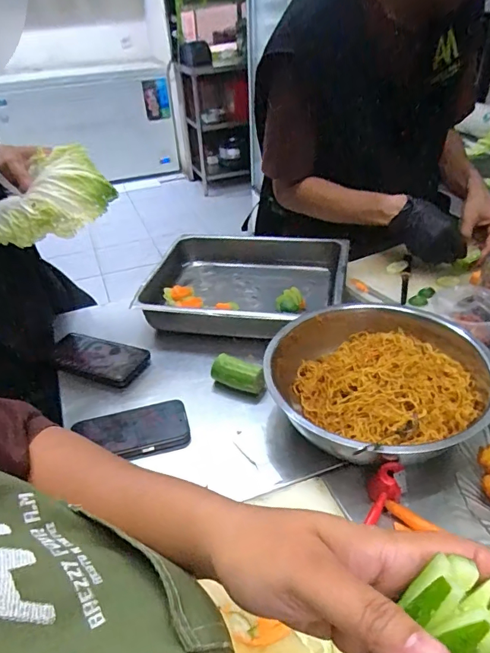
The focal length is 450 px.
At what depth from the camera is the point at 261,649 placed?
0.358 metres

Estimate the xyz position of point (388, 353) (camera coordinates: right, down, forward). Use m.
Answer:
(0.184, 0.037, 0.587)

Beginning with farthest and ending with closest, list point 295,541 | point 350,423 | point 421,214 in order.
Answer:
point 421,214, point 350,423, point 295,541

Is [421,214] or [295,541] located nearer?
[295,541]

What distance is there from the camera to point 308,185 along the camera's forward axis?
2.998ft

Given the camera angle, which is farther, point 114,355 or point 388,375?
point 114,355

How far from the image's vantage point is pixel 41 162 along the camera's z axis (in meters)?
0.617

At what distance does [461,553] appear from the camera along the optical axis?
174 mm

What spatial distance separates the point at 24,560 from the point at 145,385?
0.490 m

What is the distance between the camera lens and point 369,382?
0.565 metres

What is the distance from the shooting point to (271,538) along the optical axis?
0.183m

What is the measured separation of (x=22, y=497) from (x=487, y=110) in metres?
1.728

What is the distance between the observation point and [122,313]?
0.813 m

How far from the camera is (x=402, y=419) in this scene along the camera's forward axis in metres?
0.511

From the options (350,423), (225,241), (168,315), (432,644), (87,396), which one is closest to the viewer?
(432,644)

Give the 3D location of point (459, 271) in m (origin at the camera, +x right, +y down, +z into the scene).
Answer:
(0.379, -0.093, 0.824)

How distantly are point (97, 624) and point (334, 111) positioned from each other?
1.023 metres

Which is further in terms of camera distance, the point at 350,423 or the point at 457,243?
the point at 457,243

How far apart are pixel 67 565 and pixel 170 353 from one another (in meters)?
0.545

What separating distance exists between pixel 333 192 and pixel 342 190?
0.68 inches

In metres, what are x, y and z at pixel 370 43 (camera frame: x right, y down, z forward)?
(0.221, -0.495, 0.869)

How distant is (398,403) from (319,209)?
20.56 inches

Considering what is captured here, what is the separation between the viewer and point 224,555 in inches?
7.34
